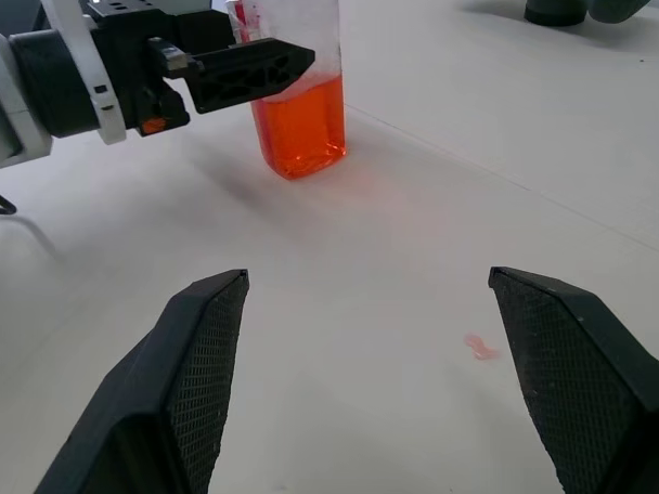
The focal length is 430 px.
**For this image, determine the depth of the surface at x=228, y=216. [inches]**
~10.8 inches

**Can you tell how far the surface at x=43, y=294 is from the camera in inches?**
~9.5 inches

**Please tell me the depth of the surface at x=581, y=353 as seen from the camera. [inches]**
~2.7 inches

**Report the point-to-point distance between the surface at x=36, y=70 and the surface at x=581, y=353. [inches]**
~9.4 inches

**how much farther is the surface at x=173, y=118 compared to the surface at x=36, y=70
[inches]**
~1.6 inches

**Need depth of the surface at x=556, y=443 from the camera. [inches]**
~2.9 inches

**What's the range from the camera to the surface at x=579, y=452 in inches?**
~2.7 inches

